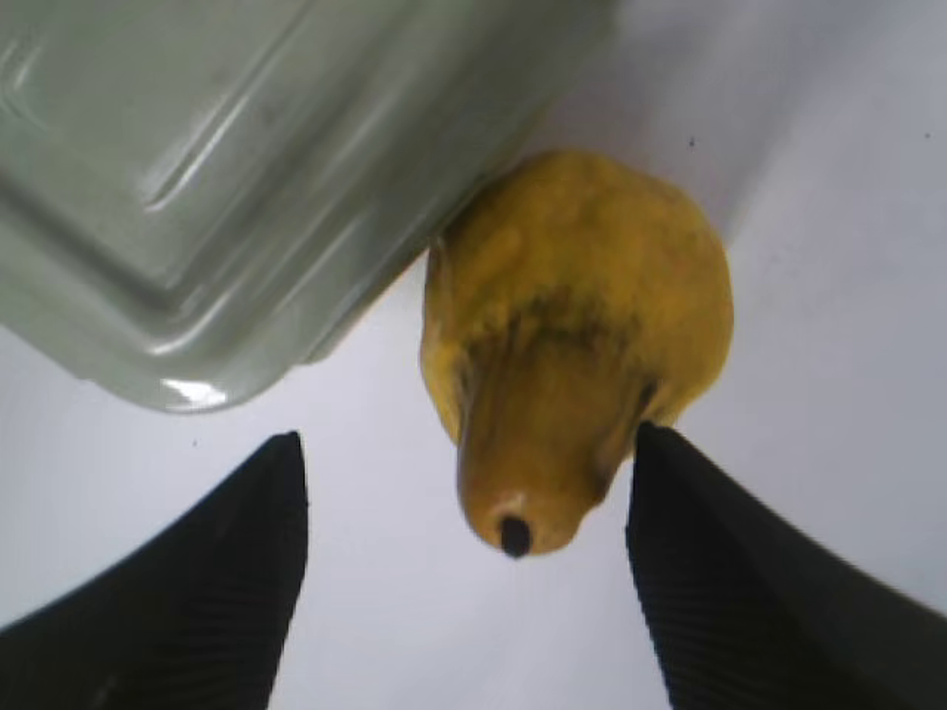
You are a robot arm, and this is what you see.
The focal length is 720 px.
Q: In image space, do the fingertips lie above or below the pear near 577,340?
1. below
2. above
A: 1. below
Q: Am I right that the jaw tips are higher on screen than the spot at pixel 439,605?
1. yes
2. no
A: 1. yes
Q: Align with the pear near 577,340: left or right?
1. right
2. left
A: 1. right
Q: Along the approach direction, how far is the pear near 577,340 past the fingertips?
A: 1.4cm
